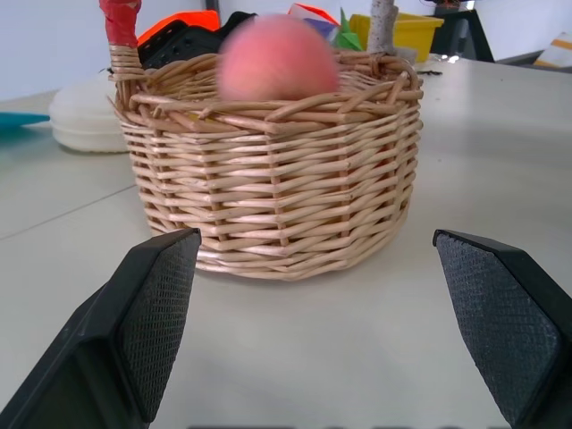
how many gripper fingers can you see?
two
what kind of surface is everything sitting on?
a smooth whitish tabletop
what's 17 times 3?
51
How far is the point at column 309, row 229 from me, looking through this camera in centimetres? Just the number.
19.5
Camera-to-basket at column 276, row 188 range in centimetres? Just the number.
17.7
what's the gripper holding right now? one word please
nothing
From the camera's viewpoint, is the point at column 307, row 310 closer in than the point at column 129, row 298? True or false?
False
